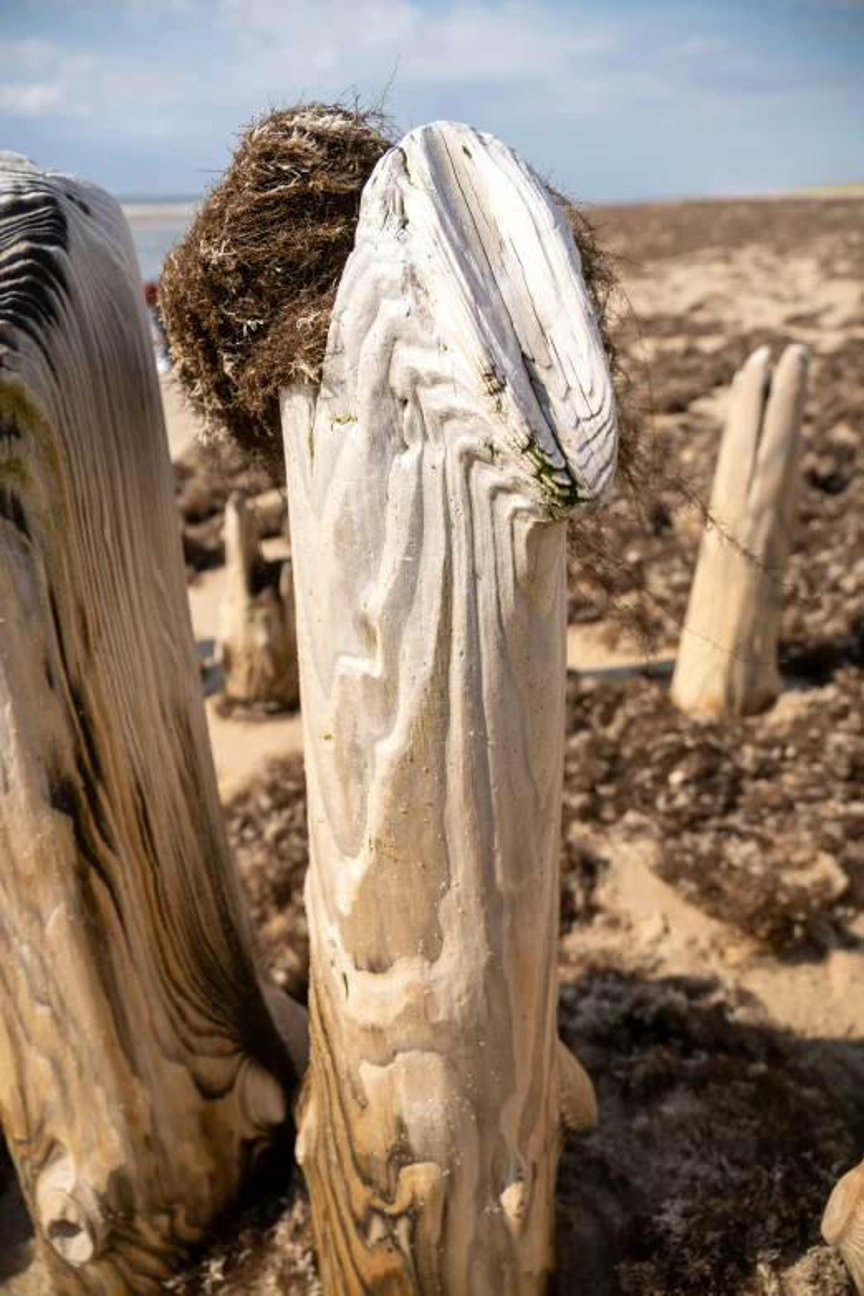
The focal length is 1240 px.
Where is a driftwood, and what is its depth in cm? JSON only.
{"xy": [745, 545], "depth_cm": 202.2}
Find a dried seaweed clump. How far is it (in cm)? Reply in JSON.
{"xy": [297, 268], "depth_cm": 84.2}
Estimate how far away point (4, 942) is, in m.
0.971
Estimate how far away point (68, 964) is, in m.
0.974
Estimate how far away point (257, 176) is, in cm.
84.5
